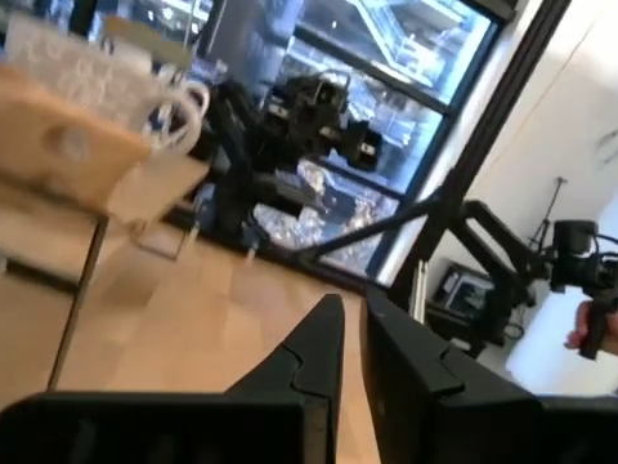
what is distance of the point at (x=63, y=214) to the camera
Answer in a sentence.
The photo places the point at (x=63, y=214) at a depth of 24.8 centimeters.
Can you tell if the point at (x=408, y=166) is closer to the camera than the point at (x=470, y=157)? Reply YES or NO.
NO
How far from the camera would you say the point at (x=276, y=285) is? Answer in a sentence.
The estimated depth of the point at (x=276, y=285) from the camera is 68.8 centimeters.
What's the z-distance of the point at (x=551, y=184) from the camera? Answer in a sentence.
From the lens, the point at (x=551, y=184) is about 332.6 centimeters away.
Who's farther from the camera here, the point at (x=574, y=61) or the point at (x=135, y=187)? Answer in a sentence.
Given the point at (x=574, y=61) and the point at (x=135, y=187), the farther one from the lens is the point at (x=574, y=61).
